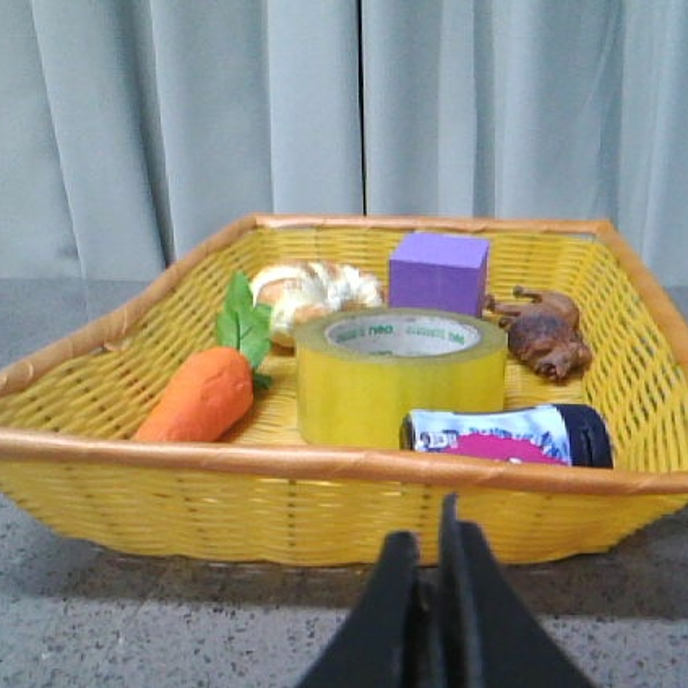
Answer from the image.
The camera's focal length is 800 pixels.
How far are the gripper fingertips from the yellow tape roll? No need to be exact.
251mm.
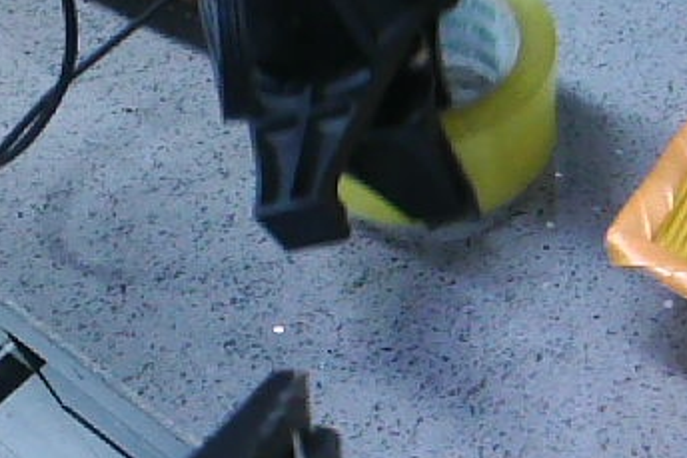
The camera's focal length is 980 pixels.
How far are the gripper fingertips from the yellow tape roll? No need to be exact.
267mm.
